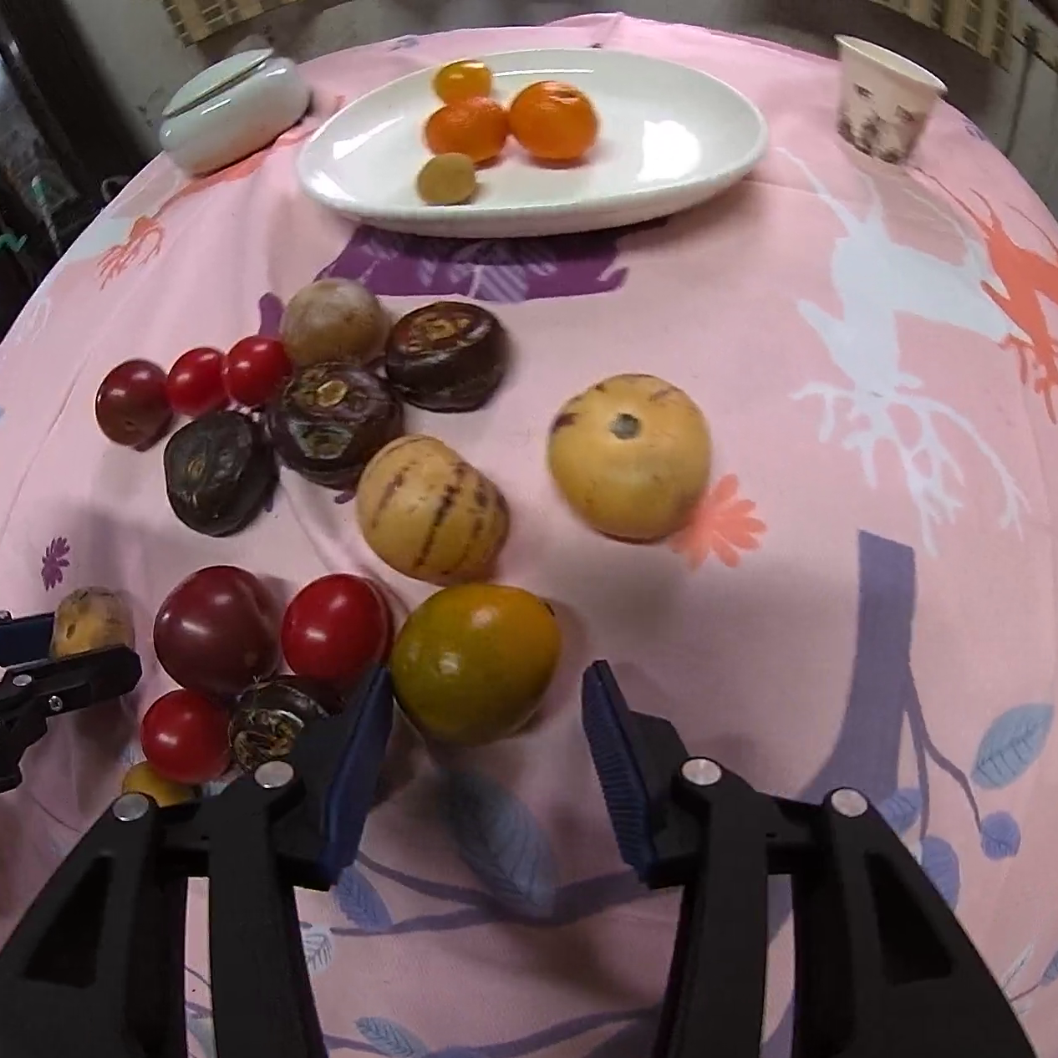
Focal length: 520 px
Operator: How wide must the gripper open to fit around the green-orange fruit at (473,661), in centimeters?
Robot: It's about 4 centimeters across.
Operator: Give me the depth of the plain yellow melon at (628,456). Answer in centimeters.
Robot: Roughly 12 centimeters from the viewpoint.
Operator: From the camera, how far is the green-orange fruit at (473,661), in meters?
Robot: It's roughly 0.11 meters from the lens.
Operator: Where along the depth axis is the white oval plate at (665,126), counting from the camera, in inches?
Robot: About 8 inches from the camera.
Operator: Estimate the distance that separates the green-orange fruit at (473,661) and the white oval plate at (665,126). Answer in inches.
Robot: The distance is about 12 inches.
